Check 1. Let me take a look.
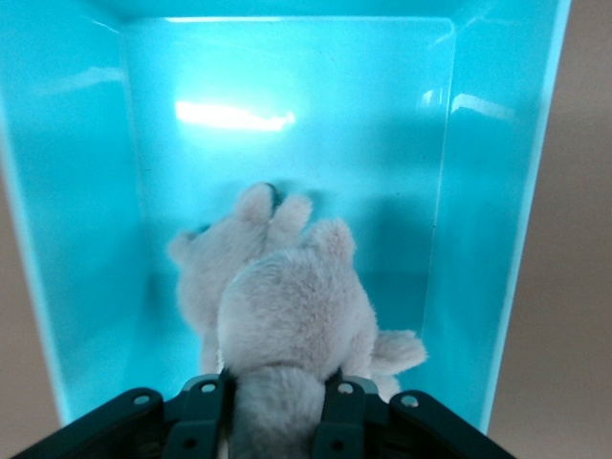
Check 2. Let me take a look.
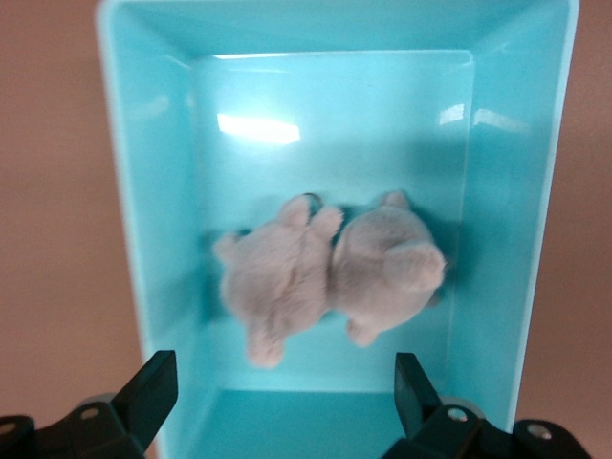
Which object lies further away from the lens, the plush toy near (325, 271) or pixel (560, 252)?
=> Looks like pixel (560, 252).
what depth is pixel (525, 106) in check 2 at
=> Around 0.22 meters.
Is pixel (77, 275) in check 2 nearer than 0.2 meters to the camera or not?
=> No
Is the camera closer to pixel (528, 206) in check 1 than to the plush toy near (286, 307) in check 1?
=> No
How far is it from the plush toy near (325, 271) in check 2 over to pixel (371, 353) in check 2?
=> About 0.12 meters apart.
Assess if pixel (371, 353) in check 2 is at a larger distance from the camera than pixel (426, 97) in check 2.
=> Yes
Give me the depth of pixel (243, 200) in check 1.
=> 0.24 meters from the camera.
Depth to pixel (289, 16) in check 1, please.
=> It's about 0.24 meters away.
